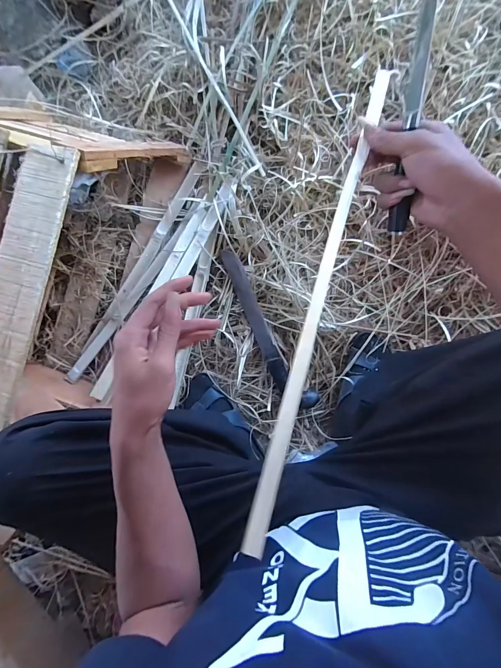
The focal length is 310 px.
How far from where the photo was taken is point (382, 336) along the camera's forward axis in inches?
25.26

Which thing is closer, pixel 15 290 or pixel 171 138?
pixel 15 290

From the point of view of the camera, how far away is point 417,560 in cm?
23.6

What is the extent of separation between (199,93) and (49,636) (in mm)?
1189

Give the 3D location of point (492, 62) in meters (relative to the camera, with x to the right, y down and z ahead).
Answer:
(0.436, -0.489, 0.554)

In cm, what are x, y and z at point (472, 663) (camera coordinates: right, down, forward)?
(11.3, 16.8, 15.6)

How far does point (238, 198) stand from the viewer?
65.6 centimetres

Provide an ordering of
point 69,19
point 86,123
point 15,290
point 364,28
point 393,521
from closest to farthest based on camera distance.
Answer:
1. point 393,521
2. point 15,290
3. point 364,28
4. point 86,123
5. point 69,19

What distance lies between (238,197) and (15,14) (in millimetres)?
748

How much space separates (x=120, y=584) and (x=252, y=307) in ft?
1.644

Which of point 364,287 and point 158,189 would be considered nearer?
point 364,287

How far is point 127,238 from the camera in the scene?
2.291 ft

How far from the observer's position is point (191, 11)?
666 millimetres

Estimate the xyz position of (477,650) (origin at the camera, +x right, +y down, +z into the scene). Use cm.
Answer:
(11.9, 16.6, 16.1)

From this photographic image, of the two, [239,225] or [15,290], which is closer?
[15,290]

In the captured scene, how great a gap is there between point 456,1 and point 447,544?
87.1cm

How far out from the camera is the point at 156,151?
1.832 feet

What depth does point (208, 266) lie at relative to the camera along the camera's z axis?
2.276ft

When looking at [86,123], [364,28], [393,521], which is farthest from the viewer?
[86,123]

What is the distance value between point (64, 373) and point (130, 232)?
1.135ft

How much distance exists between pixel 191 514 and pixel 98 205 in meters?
0.659

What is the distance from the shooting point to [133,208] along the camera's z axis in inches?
27.01

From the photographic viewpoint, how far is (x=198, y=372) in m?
0.711
